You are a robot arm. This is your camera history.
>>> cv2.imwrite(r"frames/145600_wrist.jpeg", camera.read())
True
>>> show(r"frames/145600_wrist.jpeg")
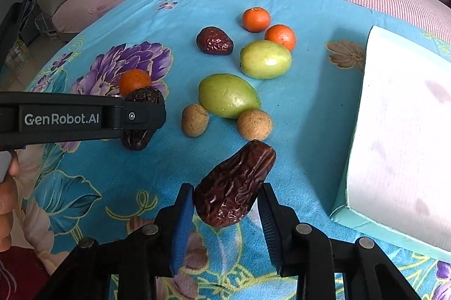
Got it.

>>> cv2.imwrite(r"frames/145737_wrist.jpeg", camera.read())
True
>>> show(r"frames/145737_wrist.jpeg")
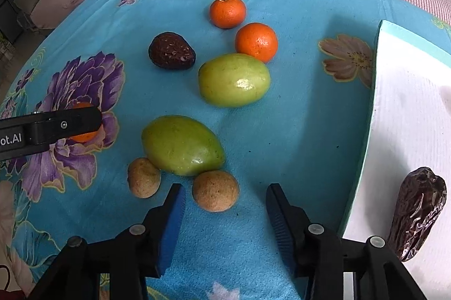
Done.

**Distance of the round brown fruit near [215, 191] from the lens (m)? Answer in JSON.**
{"result_m": 0.112}

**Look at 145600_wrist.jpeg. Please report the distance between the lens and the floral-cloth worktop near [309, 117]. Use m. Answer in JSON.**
{"result_m": 0.169}

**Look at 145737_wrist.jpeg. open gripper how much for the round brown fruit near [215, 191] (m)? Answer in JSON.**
{"result_m": 0.026}

